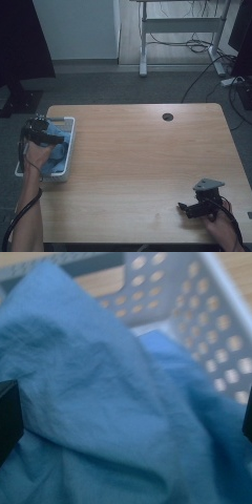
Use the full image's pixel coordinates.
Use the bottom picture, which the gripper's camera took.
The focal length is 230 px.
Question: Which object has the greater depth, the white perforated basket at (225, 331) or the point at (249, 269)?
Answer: point at (249, 269)

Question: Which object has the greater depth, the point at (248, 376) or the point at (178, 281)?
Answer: point at (178, 281)

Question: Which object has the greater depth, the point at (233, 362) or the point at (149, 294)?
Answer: point at (149, 294)

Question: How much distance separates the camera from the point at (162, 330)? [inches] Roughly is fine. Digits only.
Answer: 8

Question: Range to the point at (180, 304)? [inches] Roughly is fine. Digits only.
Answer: 7

